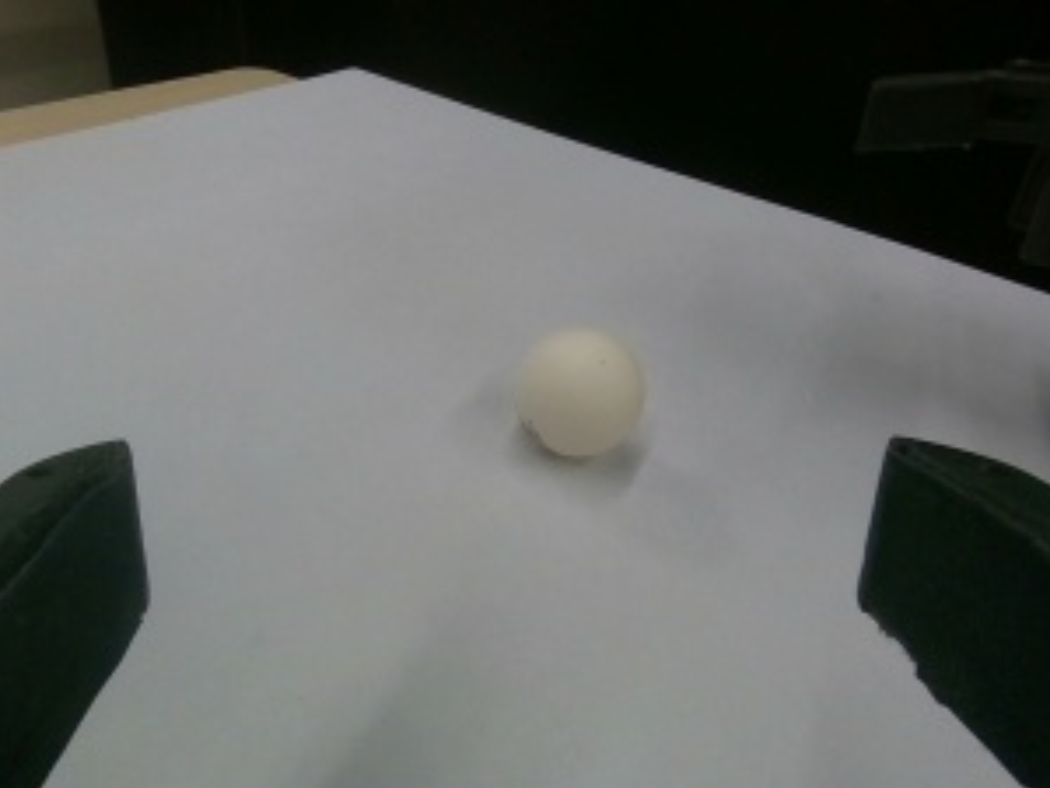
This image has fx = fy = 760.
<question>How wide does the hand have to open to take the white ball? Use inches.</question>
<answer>The white ball: about 1.4 inches.</answer>
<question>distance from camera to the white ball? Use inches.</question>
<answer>Looks like 8.5 inches.</answer>
